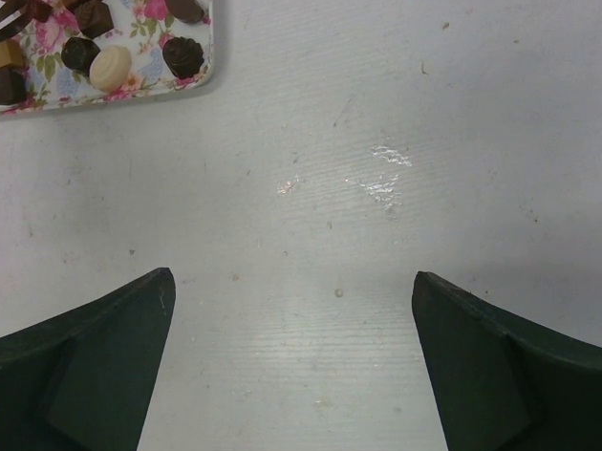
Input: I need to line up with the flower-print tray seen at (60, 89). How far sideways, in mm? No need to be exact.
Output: 199 mm to the left.
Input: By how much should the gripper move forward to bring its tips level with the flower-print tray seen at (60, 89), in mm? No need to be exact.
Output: 230 mm.
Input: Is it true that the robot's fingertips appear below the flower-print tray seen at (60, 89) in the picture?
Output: Yes.
